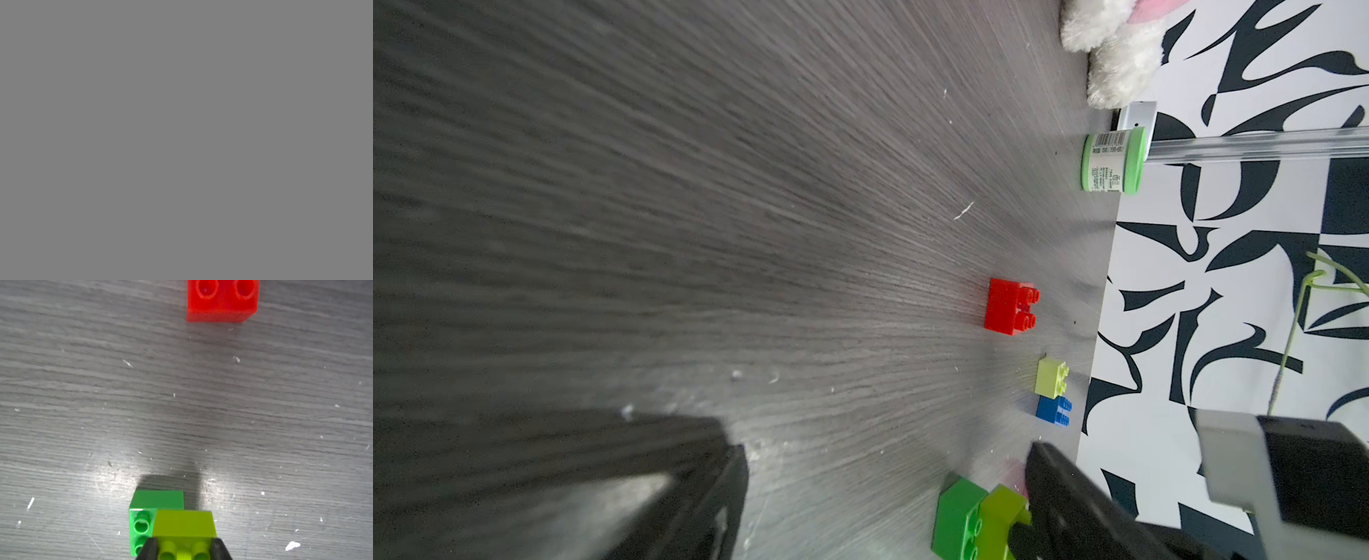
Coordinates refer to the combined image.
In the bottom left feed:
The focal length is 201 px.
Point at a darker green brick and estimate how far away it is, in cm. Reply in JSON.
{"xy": [154, 500], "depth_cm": 12.1}
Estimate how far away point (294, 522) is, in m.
0.14
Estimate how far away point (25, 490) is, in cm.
12.7
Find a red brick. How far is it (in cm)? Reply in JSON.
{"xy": [222, 289], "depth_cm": 8.8}
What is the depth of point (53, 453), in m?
0.12
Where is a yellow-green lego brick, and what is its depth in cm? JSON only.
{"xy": [184, 524], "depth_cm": 10.0}
